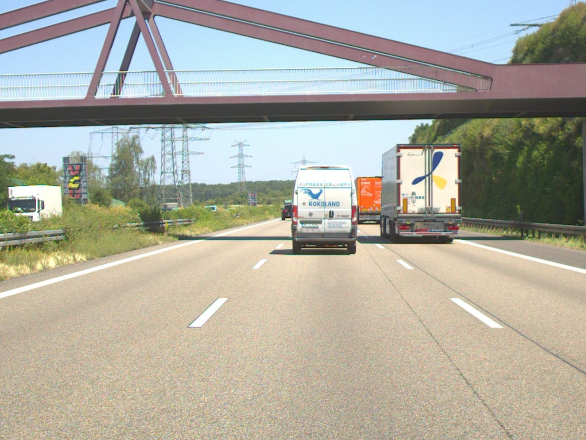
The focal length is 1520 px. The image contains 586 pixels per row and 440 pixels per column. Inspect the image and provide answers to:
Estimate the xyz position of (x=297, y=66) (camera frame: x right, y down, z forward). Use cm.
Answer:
(19, -674, 6702)

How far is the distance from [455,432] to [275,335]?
25.0 feet

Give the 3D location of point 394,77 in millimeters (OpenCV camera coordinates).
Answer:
(4917, -6869, 73531)

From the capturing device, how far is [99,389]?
12612mm

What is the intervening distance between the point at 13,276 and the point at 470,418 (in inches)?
826

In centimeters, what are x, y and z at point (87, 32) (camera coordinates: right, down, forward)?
(-1003, -908, 7427)

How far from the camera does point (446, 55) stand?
6664 cm

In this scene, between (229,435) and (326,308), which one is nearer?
(229,435)

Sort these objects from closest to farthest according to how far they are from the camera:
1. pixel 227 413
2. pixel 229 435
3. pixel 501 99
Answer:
pixel 229 435, pixel 227 413, pixel 501 99

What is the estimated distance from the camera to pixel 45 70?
220 ft

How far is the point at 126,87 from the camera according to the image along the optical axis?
242 feet

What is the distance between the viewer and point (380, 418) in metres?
11.0

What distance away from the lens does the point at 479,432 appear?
1026 centimetres

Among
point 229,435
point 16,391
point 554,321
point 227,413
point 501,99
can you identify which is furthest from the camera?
point 501,99

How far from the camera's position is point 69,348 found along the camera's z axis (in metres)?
16.2

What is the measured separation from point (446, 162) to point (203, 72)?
42.9 ft

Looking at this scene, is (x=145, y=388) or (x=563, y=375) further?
(x=563, y=375)

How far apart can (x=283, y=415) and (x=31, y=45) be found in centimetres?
6479

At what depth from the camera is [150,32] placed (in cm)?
7368

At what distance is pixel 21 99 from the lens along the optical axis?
220 feet

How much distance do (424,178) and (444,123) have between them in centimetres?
228

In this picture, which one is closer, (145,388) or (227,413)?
(227,413)

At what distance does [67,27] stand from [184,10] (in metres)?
5.75
